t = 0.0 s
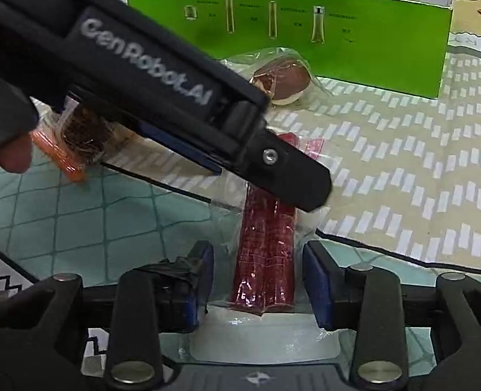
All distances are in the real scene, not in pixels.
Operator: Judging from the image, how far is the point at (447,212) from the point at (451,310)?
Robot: 0.128 m
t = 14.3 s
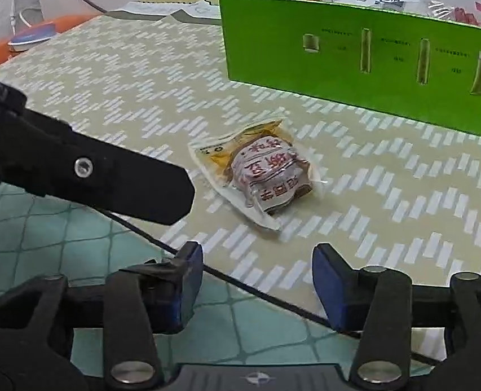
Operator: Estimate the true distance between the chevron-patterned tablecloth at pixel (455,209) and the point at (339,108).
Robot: 0.113 m
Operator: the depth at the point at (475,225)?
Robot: 0.176 m
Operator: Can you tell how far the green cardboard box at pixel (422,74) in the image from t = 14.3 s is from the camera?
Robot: 0.225 m
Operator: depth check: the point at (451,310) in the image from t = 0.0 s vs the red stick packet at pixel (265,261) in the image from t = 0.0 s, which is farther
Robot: the red stick packet at pixel (265,261) in the image from t = 0.0 s
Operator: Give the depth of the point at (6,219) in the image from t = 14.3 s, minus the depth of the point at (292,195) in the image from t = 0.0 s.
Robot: 0.086 m
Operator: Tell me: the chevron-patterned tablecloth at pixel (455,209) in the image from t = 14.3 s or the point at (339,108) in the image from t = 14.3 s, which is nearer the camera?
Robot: the chevron-patterned tablecloth at pixel (455,209) in the image from t = 14.3 s
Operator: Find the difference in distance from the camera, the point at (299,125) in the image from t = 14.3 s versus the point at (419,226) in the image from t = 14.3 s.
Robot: 0.076 m
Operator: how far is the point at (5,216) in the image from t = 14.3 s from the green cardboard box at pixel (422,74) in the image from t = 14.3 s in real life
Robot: 0.259 m
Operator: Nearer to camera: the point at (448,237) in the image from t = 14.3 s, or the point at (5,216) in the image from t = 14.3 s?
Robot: the point at (448,237) in the image from t = 14.3 s
